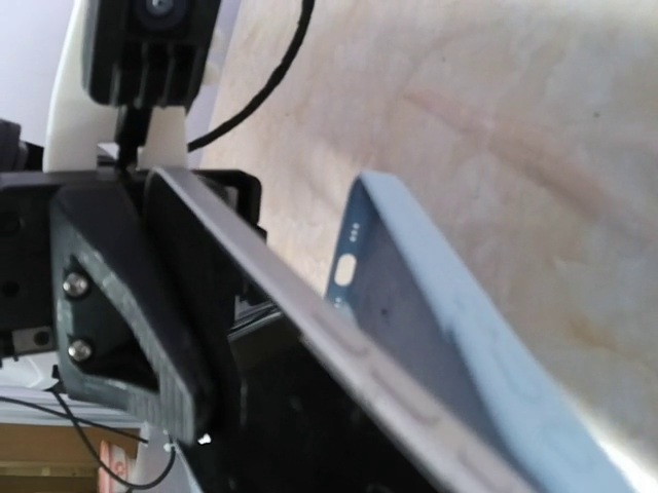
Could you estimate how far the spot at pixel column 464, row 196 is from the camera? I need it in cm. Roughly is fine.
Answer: Approx. 20 centimeters.
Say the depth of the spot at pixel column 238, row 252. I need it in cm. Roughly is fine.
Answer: Approx. 9 centimeters.
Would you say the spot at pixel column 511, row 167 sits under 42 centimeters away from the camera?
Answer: Yes.
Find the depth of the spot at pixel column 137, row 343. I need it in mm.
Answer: Approx. 151 millimeters.
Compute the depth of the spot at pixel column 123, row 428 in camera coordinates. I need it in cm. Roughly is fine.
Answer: Approx. 79 centimeters.
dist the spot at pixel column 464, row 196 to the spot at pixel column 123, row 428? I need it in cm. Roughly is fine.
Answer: Approx. 76 centimeters.
